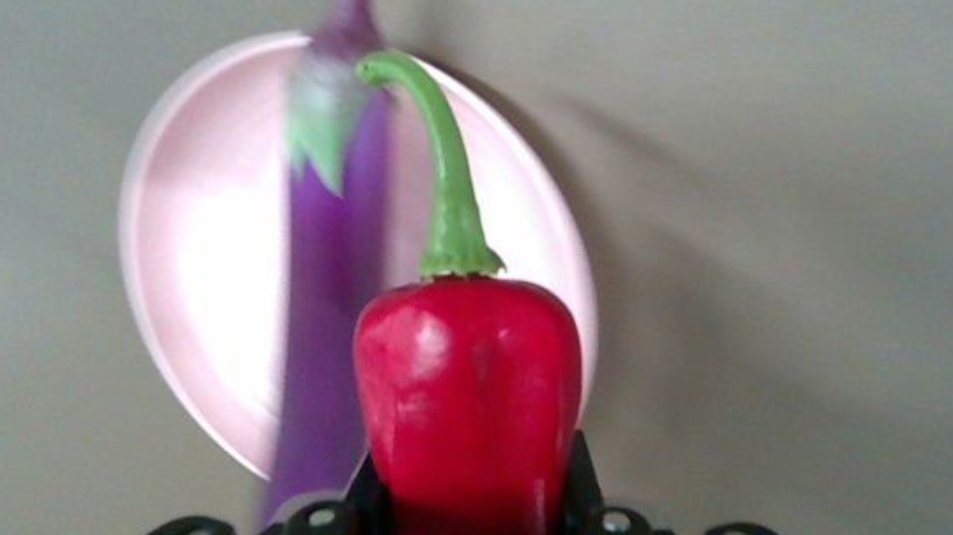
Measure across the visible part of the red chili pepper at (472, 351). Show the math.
Actual span ~ 4.1 cm
Edge pixels: (355, 351), (580, 351)
Span in the image = 580 - 355 = 225 px
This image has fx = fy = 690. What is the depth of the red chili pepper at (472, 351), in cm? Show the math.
Distance from the camera = focal length * actual span / span in the image = 690 * 4.1 / 225 = 12.6 cm
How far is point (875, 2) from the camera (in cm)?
20.7
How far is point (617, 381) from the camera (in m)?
0.264
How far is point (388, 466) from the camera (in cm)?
12.6
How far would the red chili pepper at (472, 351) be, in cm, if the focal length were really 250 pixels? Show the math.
Distance from the camera = focal length * actual span / span in the image = 250 * 4.1 / 225 = 4.6 cm
